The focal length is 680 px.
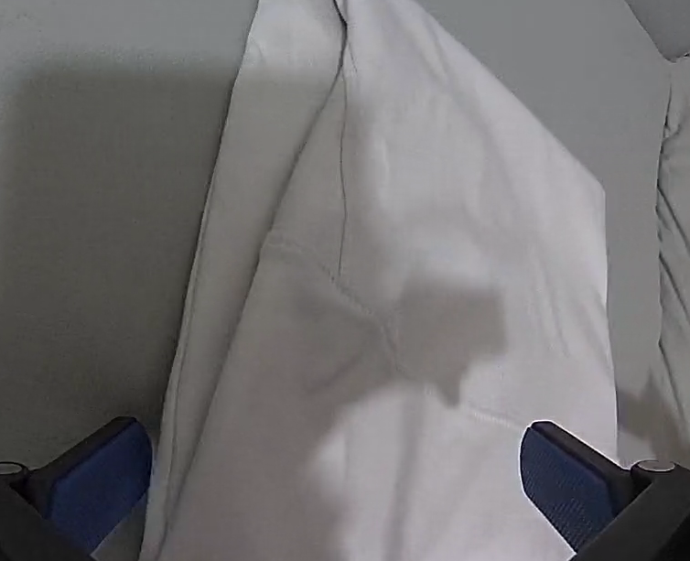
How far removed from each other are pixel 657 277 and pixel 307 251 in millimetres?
360

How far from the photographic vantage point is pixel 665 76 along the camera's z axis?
1.877ft

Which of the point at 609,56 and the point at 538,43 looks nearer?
the point at 538,43

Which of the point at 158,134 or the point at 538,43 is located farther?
the point at 538,43

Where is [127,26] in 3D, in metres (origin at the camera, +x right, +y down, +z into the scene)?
(-0.060, -0.070, 0.172)

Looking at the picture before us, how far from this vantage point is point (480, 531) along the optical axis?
8.40 inches

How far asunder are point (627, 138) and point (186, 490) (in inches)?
16.08

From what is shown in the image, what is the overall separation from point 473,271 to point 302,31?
0.104m

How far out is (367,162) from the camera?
21.3 centimetres

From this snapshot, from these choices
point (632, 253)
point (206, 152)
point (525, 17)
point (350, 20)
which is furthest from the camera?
point (632, 253)

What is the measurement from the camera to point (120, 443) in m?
0.126

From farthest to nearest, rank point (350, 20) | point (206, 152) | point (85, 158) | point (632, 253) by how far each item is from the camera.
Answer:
point (632, 253) → point (350, 20) → point (206, 152) → point (85, 158)

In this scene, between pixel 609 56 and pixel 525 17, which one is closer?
pixel 525 17

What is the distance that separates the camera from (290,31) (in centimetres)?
21.5

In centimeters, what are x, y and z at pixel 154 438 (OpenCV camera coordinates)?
(-4.8, 4.0, 16.3)

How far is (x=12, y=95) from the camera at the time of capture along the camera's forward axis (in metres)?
0.145

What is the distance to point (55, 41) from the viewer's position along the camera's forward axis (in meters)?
0.155

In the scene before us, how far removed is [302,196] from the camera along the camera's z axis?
0.654ft

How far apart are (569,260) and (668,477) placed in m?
0.234

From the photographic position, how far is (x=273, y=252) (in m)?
0.188

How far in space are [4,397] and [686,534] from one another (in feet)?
0.437

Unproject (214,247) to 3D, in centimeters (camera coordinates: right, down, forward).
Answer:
(-3.5, -0.9, 18.0)

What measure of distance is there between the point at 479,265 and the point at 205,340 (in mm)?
116
